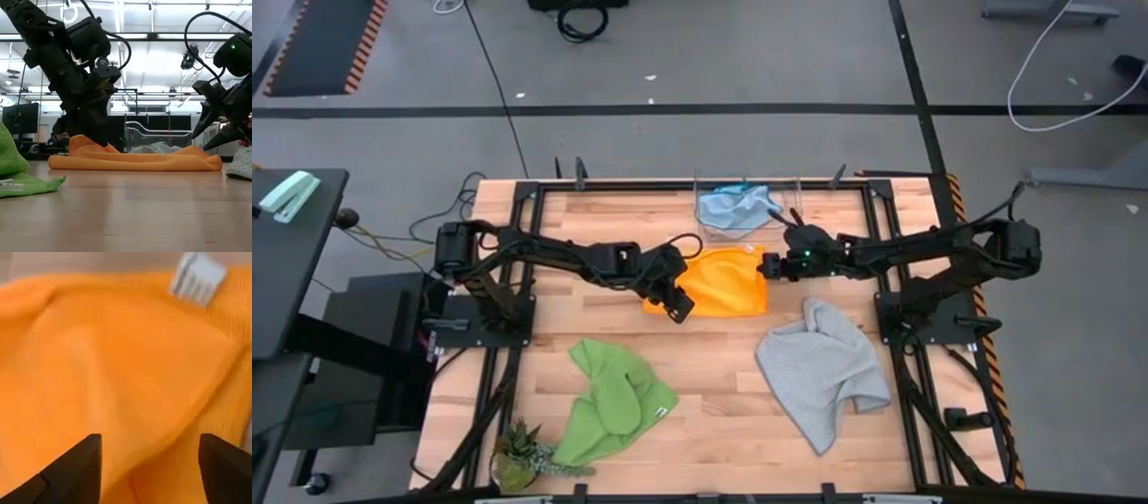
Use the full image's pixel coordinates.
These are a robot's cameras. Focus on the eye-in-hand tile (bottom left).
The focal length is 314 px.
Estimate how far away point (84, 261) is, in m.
0.218
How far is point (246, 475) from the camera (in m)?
0.075
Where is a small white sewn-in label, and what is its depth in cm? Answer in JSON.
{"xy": [199, 275], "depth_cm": 15.1}
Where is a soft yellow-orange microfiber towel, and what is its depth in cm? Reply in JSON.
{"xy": [108, 370], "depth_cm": 17.5}
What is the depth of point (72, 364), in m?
0.200
